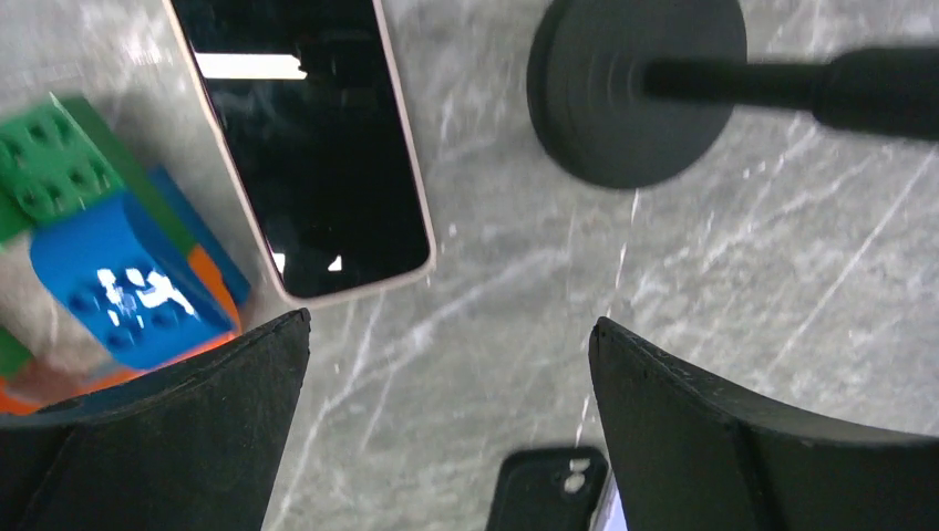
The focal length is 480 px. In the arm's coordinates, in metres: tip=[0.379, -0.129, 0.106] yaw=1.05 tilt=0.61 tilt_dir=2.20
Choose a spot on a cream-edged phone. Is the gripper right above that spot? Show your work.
Cream-edged phone: at (310, 144)
Going straight down, the gripper lands at: (407, 249)
Gap right in the image ≈ -0.039 m
Gap up in the image ≈ 0.048 m
Image right, in the arm's axes = (cos(yaw), sin(yaw)) = (cos(1.05), sin(1.05)) = (0.498, 0.867)
Image up, in the arm's axes = (-sin(yaw), cos(yaw)) = (-0.867, 0.498)
Move = gap right * image right + gap up * image up = -0.039 * (0.498, 0.867) + 0.048 * (-0.867, 0.498) = (-0.061, -0.010) m
Goal = tip + move = (0.379, -0.129) + (-0.061, -0.010) = (0.318, -0.139) m
Length of the move = sqrt((-0.061)^2 + (-0.010)^2) = 0.062 m
Lined up (within 0.02 m)? 0.062 >= 0.02, so no
